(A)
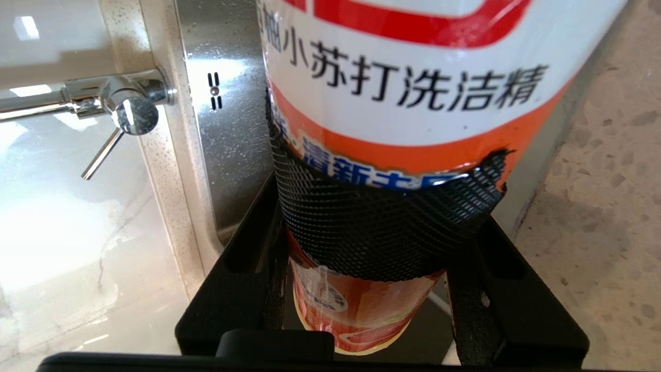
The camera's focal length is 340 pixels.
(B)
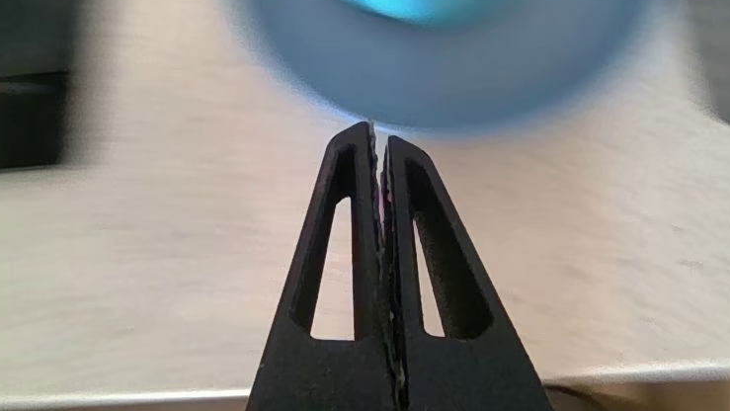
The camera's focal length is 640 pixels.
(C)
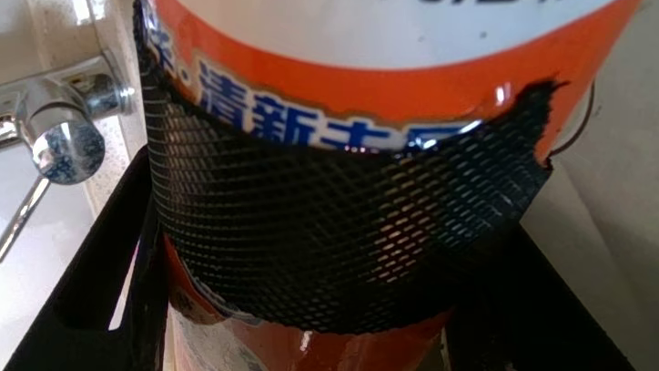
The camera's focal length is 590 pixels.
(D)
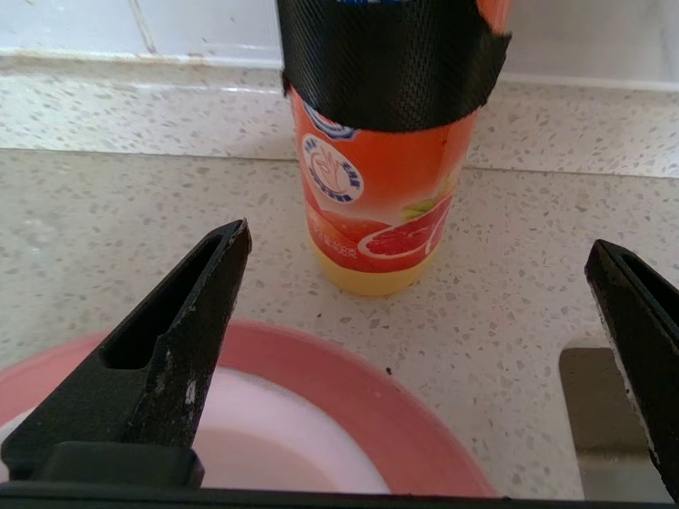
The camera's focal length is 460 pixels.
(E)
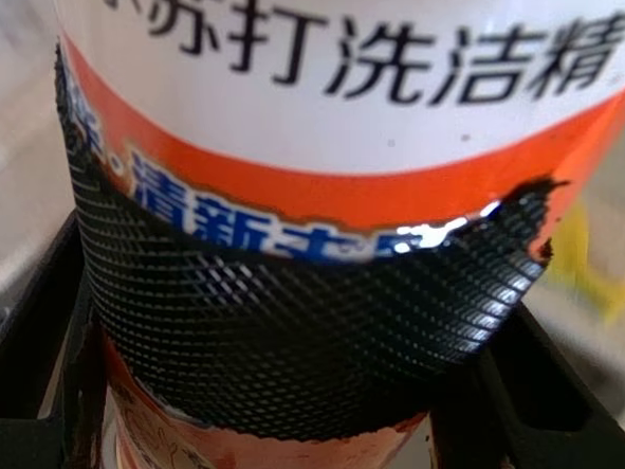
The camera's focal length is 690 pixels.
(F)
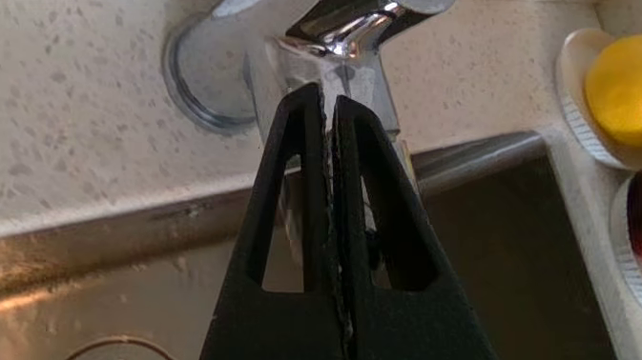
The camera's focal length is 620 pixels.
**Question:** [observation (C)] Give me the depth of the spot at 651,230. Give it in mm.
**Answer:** Approx. 374 mm.

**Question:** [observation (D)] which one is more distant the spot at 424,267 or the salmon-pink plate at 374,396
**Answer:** The spot at 424,267.

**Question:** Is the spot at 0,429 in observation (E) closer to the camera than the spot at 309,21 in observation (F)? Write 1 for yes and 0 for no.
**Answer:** 1

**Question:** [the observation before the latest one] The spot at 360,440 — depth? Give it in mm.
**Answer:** Approx. 97 mm.

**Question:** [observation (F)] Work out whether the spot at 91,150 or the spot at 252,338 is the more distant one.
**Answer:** The spot at 91,150.

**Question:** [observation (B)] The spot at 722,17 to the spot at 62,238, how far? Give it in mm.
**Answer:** Approx. 338 mm.

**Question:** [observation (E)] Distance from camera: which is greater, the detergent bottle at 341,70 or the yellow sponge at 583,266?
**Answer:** The yellow sponge.

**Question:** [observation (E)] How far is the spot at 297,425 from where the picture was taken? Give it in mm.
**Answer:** Approx. 89 mm.

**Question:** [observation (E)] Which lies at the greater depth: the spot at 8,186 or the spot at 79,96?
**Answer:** The spot at 8,186.

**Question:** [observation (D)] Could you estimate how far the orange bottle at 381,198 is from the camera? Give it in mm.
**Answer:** Approx. 132 mm.

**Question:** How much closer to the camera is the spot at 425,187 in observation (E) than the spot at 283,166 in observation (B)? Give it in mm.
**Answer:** 241 mm.

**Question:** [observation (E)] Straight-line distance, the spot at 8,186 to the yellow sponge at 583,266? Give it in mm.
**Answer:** Approx. 472 mm.

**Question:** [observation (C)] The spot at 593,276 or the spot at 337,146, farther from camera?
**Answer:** The spot at 593,276.

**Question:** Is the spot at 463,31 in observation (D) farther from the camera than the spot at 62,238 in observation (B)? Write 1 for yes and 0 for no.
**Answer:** 0

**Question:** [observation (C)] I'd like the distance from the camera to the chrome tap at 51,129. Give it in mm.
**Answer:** Approx. 347 mm.

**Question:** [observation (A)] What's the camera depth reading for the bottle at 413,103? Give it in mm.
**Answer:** Approx. 53 mm.

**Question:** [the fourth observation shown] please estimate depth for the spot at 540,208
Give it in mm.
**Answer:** Approx. 226 mm.

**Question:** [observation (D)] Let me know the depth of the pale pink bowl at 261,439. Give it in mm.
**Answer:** Approx. 139 mm.

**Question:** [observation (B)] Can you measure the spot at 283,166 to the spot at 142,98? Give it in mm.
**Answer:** Approx. 83 mm.

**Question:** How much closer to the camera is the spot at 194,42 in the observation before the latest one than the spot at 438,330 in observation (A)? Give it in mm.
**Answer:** 390 mm.

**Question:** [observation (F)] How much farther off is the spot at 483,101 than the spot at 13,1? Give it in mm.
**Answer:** Approx. 175 mm.

